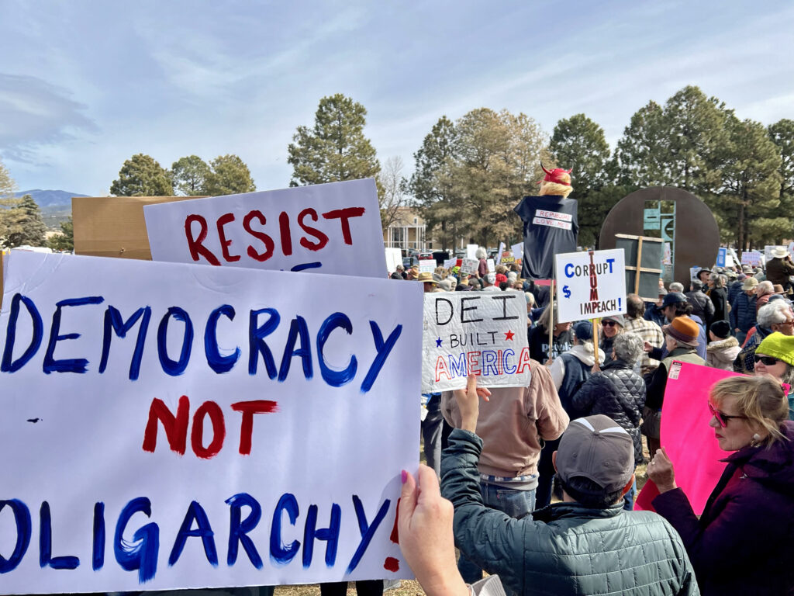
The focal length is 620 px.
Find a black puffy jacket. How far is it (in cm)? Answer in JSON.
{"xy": [615, 399], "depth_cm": 302.1}
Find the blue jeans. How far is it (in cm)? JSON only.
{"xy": [501, 504], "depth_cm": 264.2}
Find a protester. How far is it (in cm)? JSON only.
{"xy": [511, 445], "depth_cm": 261.5}
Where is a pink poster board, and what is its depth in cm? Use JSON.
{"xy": [688, 434], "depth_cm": 229.9}
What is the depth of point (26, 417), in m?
1.240
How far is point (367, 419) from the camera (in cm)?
133.2
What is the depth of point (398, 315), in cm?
136.5
